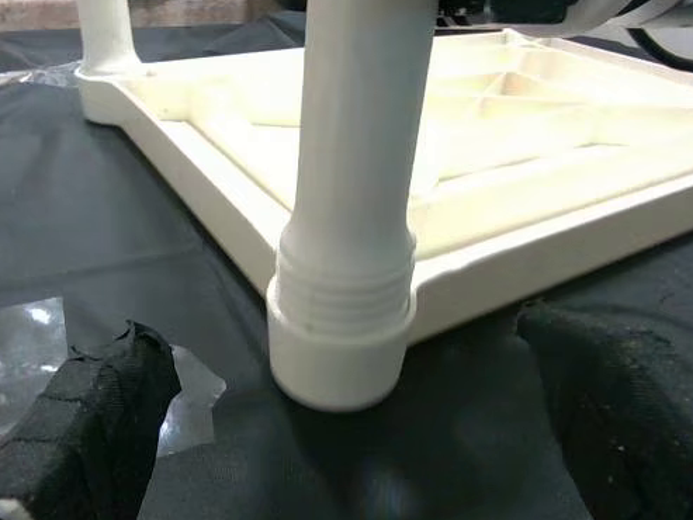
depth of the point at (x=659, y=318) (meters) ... 0.268
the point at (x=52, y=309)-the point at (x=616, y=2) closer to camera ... point at (x=616, y=2)
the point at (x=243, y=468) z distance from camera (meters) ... 0.186
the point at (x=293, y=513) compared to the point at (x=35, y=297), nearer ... point at (x=293, y=513)
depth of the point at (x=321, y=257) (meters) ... 0.165
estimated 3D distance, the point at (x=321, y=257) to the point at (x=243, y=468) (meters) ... 0.078
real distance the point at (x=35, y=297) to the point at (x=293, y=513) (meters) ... 0.163
